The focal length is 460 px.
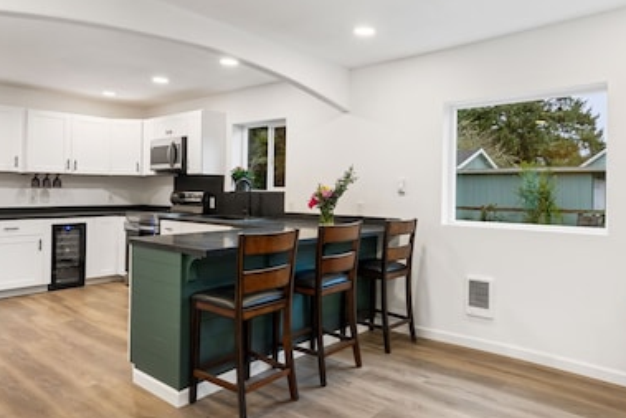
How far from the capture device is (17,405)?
284 cm

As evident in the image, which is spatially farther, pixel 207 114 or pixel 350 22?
pixel 207 114

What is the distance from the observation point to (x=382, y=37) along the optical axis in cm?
343

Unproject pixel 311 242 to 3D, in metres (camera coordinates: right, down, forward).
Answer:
(0.01, 0.22, 3.15)

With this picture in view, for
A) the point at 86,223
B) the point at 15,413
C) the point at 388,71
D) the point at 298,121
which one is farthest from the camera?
the point at 86,223

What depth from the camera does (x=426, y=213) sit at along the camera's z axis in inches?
147

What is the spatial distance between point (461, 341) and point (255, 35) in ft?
9.38

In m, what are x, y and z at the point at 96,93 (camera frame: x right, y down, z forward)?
(-2.65, -1.46, 6.16)

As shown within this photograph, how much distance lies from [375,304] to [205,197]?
2.91 m

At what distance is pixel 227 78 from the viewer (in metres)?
5.08

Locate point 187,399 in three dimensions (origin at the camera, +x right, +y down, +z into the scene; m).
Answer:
(-0.69, 1.08, 2.77)

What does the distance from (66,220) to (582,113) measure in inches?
224

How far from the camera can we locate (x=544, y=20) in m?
2.90

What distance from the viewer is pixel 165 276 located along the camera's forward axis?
281 cm

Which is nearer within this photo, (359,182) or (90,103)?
(359,182)

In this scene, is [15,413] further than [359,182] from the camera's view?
No

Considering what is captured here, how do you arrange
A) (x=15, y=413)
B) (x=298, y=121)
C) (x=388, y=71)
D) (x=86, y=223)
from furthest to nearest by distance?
1. (x=86, y=223)
2. (x=298, y=121)
3. (x=388, y=71)
4. (x=15, y=413)

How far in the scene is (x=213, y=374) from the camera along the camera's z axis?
9.37ft

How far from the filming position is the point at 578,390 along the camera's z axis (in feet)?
8.67

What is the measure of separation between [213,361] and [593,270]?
2.49 m

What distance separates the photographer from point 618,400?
2486mm

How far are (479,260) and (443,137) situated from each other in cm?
103

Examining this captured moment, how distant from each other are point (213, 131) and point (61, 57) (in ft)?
5.50
